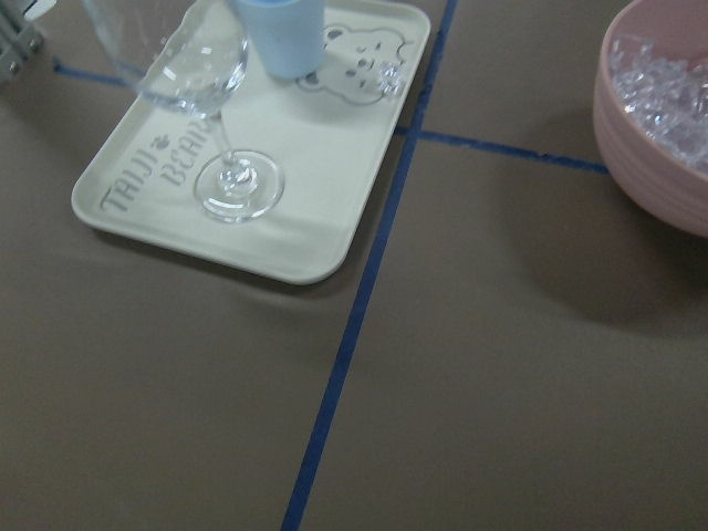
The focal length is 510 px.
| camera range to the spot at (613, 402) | 0.32 m |
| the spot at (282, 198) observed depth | 0.40 m |
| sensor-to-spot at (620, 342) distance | 0.33 m |
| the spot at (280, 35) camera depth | 0.42 m |
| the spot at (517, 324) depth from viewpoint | 0.34 m |
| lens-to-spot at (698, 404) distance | 0.31 m |
